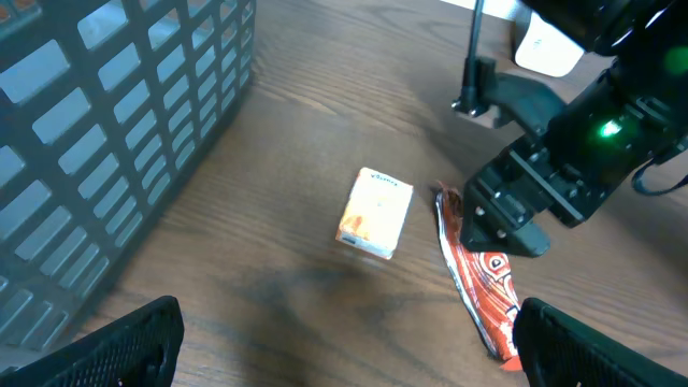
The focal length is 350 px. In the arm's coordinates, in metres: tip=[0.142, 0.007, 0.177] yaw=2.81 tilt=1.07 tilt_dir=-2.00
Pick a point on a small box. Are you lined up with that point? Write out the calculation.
Small box: at (371, 224)
Where the gripper would land if lowered straight down: below the image
Offset right in the image ≈ 0.051 m
Offset up in the image ≈ 0.124 m
Image right, in the arm's axes = (cos(yaw), sin(yaw)) = (cos(2.81), sin(2.81)) = (-0.946, 0.326)
Image up, in the arm's axes = (-sin(yaw), cos(yaw)) = (-0.326, -0.946)
Move = offset right × image right + offset up × image up = 0.051 × (-0.946, 0.326) + 0.124 × (-0.326, -0.946) = (-0.089, -0.101) m
New position = tip + move = (0.142, 0.007) + (-0.089, -0.101) = (0.053, -0.094) m
Length of the move = √((-0.089)² + (-0.101)²) = 0.135 m
Lined up (within 0.02 m)? 0.135 ≥ 0.02, so no
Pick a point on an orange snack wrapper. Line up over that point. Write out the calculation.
Orange snack wrapper: at (481, 269)
Where the gripper would land if lowered straight down: below the image
Offset right in the image ≈ 0.152 m
Offset up in the image ≈ 0.095 m
Image right, in the arm's axes = (cos(yaw), sin(yaw)) = (cos(2.81), sin(2.81)) = (-0.946, 0.326)
Image up, in the arm's axes = (-sin(yaw), cos(yaw)) = (-0.326, -0.946)
Move = offset right × image right + offset up × image up = 0.152 × (-0.946, 0.326) + 0.095 × (-0.326, -0.946) = (-0.175, -0.040) m
New position = tip + move = (0.142, 0.007) + (-0.175, -0.040) = (-0.033, -0.033) m
Length of the move = √((-0.175)² + (-0.040)²) = 0.180 m
Lined up to begin with (within 0.02 m)? 0.180 ≥ 0.02, so no
